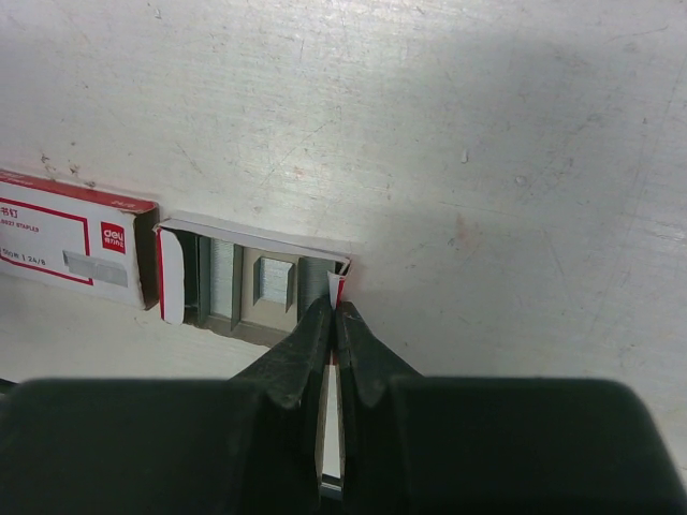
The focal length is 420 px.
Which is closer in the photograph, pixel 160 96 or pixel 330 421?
pixel 160 96

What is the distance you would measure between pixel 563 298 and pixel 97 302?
177 mm

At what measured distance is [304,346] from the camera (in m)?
0.098

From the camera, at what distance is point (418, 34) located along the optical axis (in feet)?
0.365

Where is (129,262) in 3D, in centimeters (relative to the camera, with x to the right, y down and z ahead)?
(-7.4, 0.2, 14.7)

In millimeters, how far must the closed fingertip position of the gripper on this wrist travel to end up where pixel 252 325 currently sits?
32

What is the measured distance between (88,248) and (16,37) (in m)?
0.071

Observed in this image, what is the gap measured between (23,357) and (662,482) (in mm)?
246

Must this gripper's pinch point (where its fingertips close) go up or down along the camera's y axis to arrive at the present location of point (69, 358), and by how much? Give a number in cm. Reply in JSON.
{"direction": "down", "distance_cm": 2.9}

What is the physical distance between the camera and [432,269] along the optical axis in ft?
0.451

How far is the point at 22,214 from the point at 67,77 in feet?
0.167

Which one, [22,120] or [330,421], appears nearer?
[22,120]

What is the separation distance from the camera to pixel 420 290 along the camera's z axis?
14.1cm

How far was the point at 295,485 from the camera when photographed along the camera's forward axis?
61 mm

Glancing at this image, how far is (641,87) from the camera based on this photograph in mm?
106

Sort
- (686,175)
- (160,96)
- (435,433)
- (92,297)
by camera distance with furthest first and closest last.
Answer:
1. (92,297)
2. (160,96)
3. (686,175)
4. (435,433)

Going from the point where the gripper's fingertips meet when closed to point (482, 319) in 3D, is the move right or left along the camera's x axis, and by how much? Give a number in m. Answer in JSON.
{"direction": "right", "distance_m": 0.050}

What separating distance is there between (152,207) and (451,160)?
101mm

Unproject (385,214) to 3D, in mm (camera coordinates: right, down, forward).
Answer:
(14, -13, 133)

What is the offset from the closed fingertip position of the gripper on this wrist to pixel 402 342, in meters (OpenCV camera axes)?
(0.025, 0.012, 0.002)

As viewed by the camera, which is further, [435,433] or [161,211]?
[161,211]

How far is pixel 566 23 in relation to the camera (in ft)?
0.339

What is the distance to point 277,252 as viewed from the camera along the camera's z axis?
14.3 centimetres

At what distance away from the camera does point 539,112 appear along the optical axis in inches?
4.43

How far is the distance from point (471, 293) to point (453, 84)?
0.065 m

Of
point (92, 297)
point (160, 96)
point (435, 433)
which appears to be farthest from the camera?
point (92, 297)

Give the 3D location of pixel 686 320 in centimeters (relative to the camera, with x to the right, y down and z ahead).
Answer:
(10.5, 2.0, 12.7)
